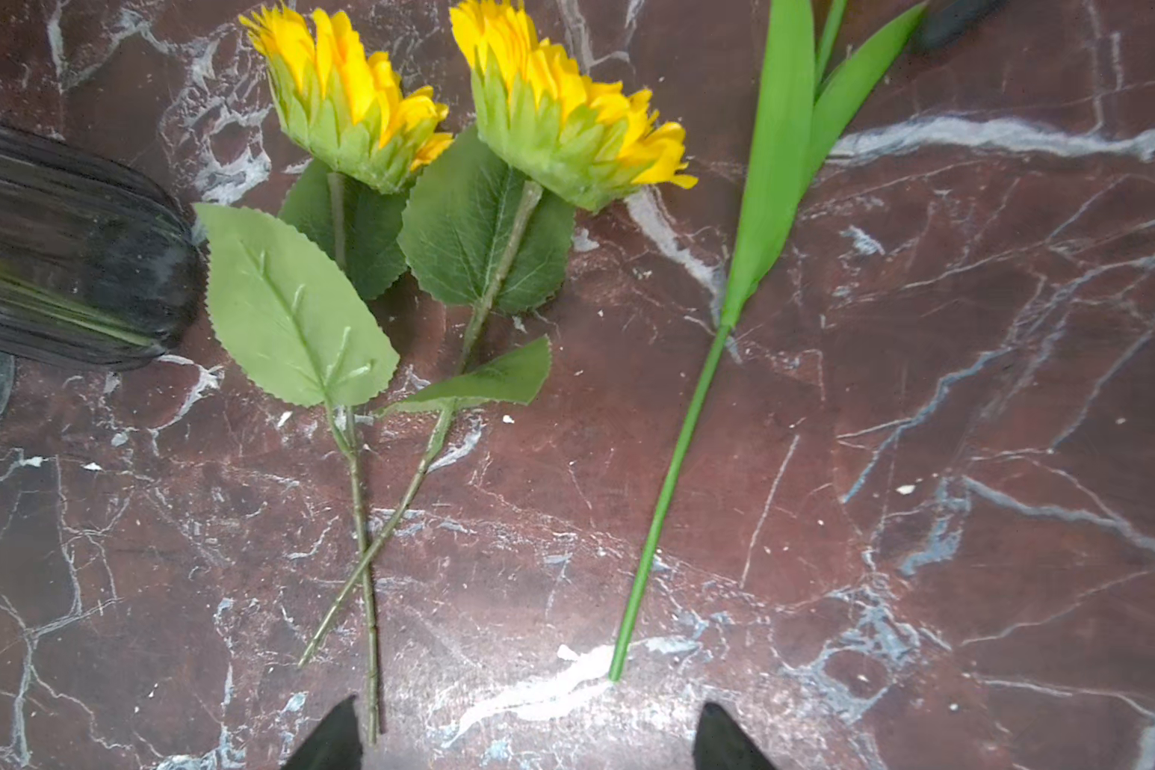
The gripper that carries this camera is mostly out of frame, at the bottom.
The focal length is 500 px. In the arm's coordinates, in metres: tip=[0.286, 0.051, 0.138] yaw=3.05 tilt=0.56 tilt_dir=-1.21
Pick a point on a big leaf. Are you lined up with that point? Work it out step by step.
Big leaf: at (472, 384)
Going straight down, the gripper lands at: (603, 578)
Error right in the picture: about -0.049 m
Error up in the picture: about 0.076 m
Picture right, in the arm's axes = (cos(yaw), sin(yaw)) = (cos(3.05), sin(3.05)) = (-0.996, 0.091)
Picture up, in the arm's axes = (-sin(yaw), cos(yaw)) = (-0.091, -0.996)
Move = error right * picture right + error up * picture up = -0.049 * (-0.996, 0.091) + 0.076 * (-0.091, -0.996) = (0.042, -0.080) m
Goal = tip + move = (0.286, 0.051) + (0.042, -0.080) = (0.328, -0.029) m
Length of the move = sqrt(0.042^2 + (-0.080)^2) = 0.090 m
Lined up (within 0.02 m)? 0.090 >= 0.02, so no
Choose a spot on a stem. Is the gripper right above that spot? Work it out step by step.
Stem: at (722, 334)
Going straight down, the gripper lands at: (603, 578)
Error right in the picture: about 0.048 m
Error up in the picture: about 0.095 m
Picture right, in the arm's axes = (cos(yaw), sin(yaw)) = (cos(3.05), sin(3.05)) = (-0.996, 0.091)
Picture up, in the arm's axes = (-sin(yaw), cos(yaw)) = (-0.091, -0.996)
Move = error right * picture right + error up * picture up = 0.048 * (-0.996, 0.091) + 0.095 * (-0.091, -0.996) = (-0.056, -0.090) m
Goal = tip + move = (0.286, 0.051) + (-0.056, -0.090) = (0.230, -0.039) m
Length of the move = sqrt((-0.056)^2 + (-0.090)^2) = 0.106 m
Lined up (within 0.02 m)? 0.106 >= 0.02, so no
